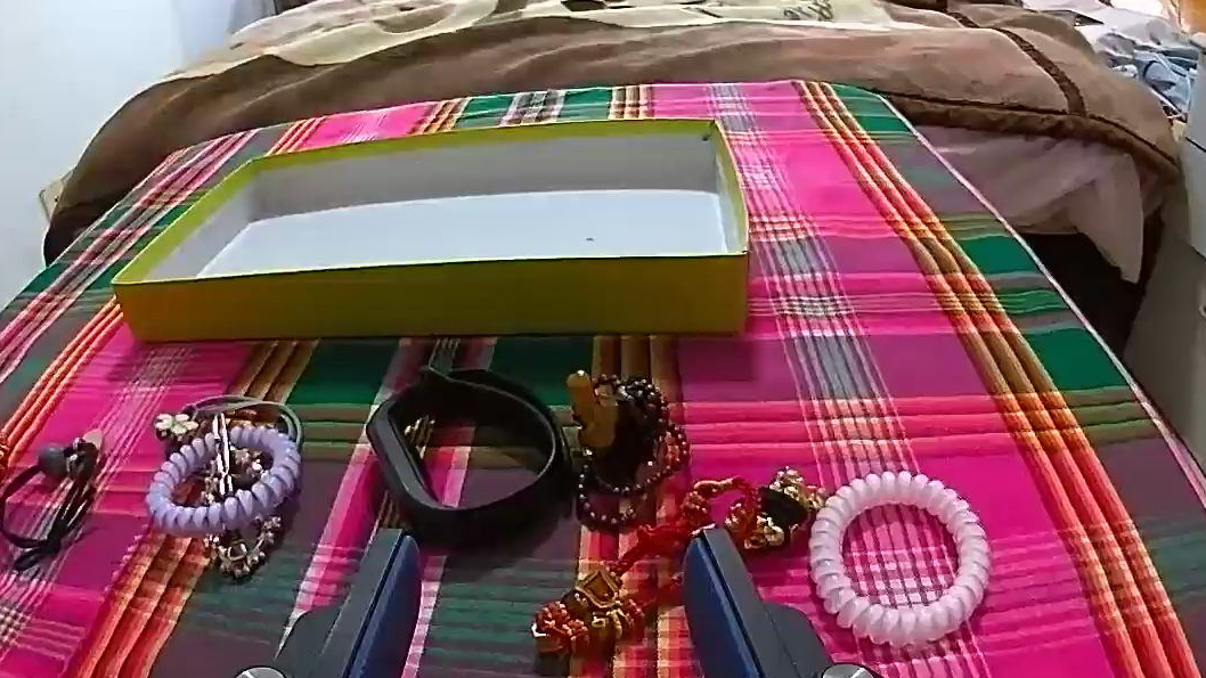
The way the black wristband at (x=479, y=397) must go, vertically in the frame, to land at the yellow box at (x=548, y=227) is up.
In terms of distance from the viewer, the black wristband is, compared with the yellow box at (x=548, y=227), closer.
